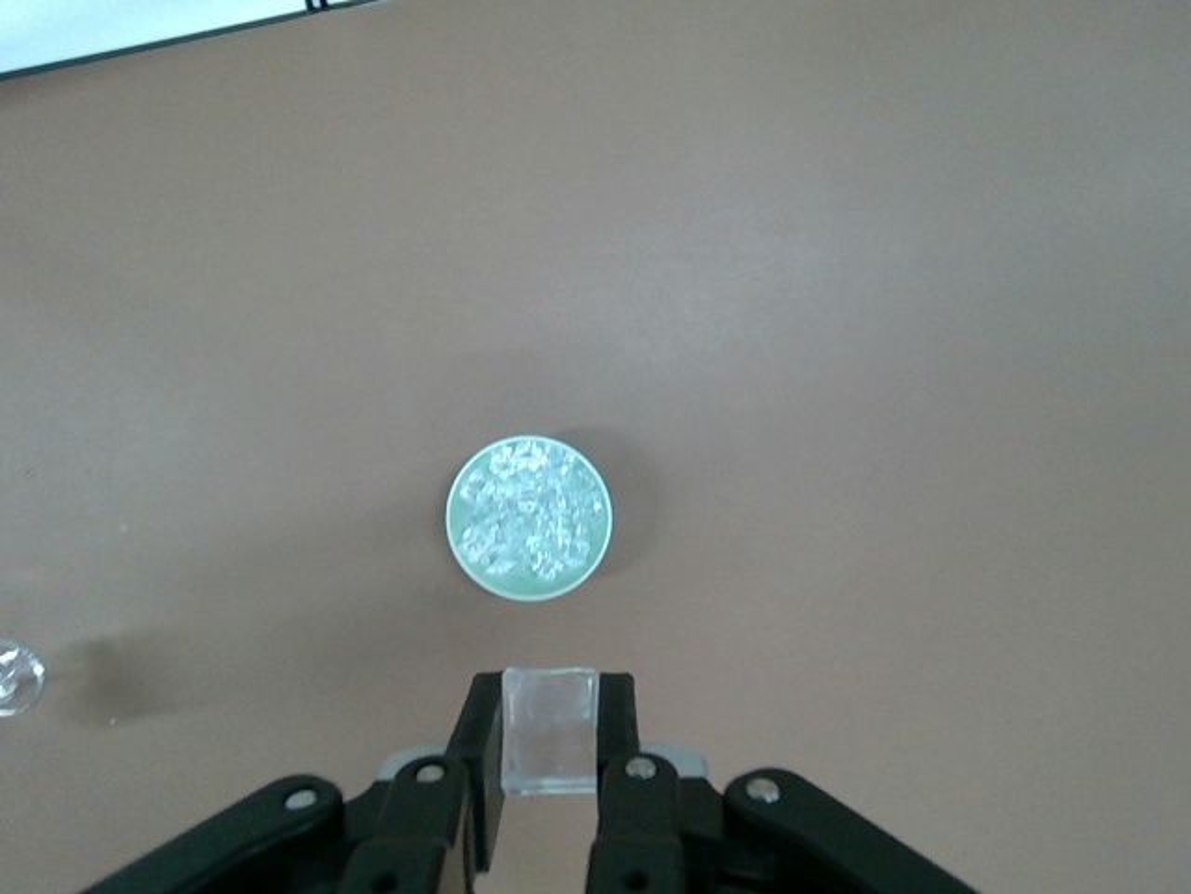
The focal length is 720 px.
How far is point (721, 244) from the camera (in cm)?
61.4
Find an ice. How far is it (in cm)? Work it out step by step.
Pixel: (535, 503)
Edges: (463, 501), (600, 516)
Size in the image = √((600 − 463)² + (516 − 501)²) = 138 px
True size ≈ 11.4 cm
Depth = focal length × true size / size in the image = 720 × 11.4 / 138 = 59.5 cm
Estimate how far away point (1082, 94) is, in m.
0.602
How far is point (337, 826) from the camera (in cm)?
11.1
